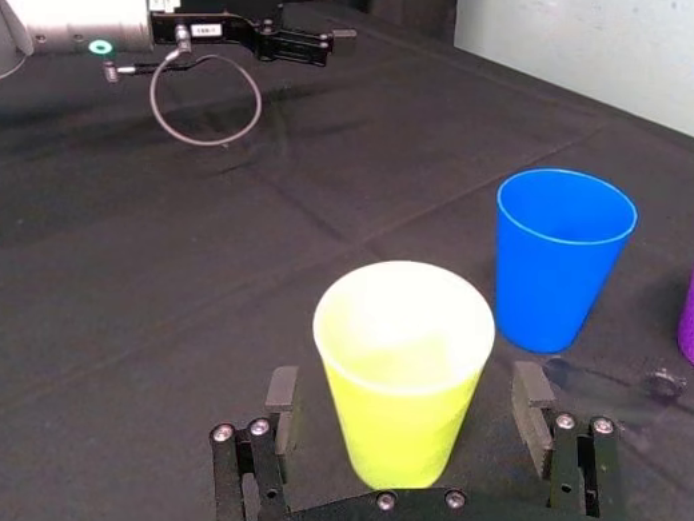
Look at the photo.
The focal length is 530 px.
From the image, the width of the blue cup at (x=565, y=222) is estimated at 5.4 centimeters.
Measured along its longest side, the blue cup at (x=565, y=222) is about 9.5 centimeters.
The depth of the blue cup at (x=565, y=222) is 28.4 centimeters.
